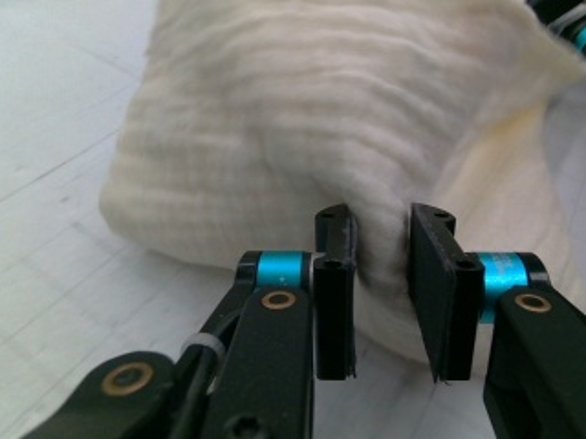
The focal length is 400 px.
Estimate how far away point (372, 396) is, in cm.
12.4
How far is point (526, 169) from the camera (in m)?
0.193
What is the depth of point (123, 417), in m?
0.048
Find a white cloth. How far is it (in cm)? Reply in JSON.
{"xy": [317, 105], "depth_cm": 10.9}
